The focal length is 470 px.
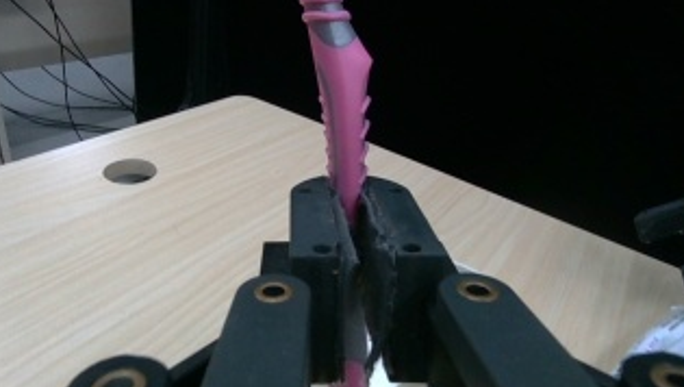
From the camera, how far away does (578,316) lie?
1.225 ft

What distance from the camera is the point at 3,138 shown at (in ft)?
4.539

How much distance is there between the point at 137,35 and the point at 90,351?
1300 mm

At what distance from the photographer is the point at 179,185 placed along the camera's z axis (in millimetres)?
435

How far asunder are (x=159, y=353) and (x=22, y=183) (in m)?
0.235

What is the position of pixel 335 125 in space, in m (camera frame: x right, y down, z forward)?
(-0.002, -0.014, 0.094)

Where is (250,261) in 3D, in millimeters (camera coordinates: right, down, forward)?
(-71, 53, 361)

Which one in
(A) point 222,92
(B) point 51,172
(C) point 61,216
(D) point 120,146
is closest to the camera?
(C) point 61,216

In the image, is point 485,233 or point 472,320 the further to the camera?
point 485,233

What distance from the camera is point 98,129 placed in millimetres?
1672

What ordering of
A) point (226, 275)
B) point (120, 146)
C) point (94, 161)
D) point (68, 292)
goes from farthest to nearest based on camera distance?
point (120, 146), point (94, 161), point (226, 275), point (68, 292)

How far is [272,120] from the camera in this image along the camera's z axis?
60.0 centimetres

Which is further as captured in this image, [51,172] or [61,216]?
[51,172]

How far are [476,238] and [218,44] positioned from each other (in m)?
1.021

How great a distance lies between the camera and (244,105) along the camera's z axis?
0.629 metres

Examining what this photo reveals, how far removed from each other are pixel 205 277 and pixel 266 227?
0.080 meters

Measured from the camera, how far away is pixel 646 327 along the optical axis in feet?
1.240

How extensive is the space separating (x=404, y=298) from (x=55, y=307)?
0.291 m

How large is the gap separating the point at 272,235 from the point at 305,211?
0.309 meters

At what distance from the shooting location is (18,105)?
5.676 ft

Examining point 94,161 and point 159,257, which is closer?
point 159,257

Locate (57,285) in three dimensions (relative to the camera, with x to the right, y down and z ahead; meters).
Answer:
(-0.192, 0.062, 0.304)

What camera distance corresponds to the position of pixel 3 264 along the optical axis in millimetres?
311
